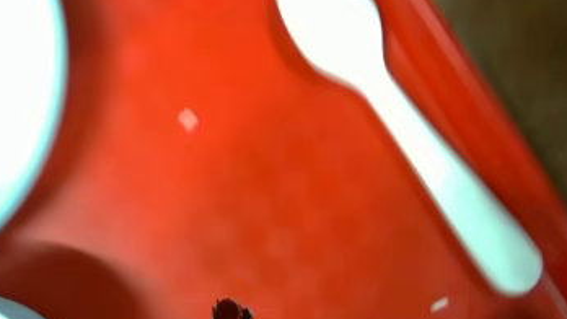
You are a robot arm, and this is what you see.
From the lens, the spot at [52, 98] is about 19.3 cm away.
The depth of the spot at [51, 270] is 20.9 cm.
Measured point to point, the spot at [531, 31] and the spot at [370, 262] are 11.5 cm apart.
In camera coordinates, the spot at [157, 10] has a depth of 21.9 cm.
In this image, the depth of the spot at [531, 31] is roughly 22.9 cm.
